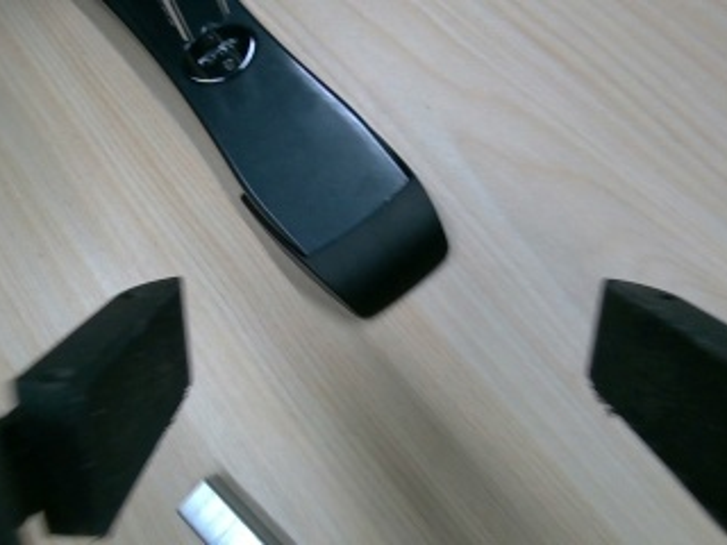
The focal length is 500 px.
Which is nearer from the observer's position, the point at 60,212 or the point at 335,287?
the point at 335,287

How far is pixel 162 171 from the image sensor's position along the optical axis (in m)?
0.182

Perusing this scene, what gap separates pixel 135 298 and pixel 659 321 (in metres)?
0.085

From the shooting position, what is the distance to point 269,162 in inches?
6.50

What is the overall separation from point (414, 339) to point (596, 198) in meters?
0.080

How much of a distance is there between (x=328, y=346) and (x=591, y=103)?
13.0 centimetres

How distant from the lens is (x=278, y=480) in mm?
152

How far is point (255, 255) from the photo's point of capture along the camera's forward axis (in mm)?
172

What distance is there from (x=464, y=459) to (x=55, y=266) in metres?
0.155

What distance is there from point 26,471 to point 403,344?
11.6 centimetres

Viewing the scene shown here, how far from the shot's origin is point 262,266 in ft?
0.559

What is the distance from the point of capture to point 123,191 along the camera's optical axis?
0.592 feet

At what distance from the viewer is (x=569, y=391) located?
156 mm

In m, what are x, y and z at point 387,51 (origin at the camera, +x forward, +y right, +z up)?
(0.192, 0.009, 0.086)

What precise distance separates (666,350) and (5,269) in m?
0.202

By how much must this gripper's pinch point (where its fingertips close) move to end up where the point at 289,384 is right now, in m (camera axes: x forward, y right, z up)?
(0.047, -0.029, -0.030)

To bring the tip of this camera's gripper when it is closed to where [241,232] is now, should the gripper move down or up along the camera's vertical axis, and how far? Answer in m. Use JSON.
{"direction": "up", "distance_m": 0.021}

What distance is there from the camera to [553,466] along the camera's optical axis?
0.492ft

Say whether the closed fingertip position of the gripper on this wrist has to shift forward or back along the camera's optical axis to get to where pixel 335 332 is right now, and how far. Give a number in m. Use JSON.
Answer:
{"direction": "forward", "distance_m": 0.051}

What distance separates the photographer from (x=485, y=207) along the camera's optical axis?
174mm

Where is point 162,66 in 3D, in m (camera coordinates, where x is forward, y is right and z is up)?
(0.178, -0.074, 0.076)

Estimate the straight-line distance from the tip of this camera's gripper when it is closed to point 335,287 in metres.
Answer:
0.045

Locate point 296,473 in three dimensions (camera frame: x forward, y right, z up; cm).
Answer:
(15.2, -2.1, -6.2)

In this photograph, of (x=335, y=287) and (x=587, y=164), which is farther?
(x=587, y=164)
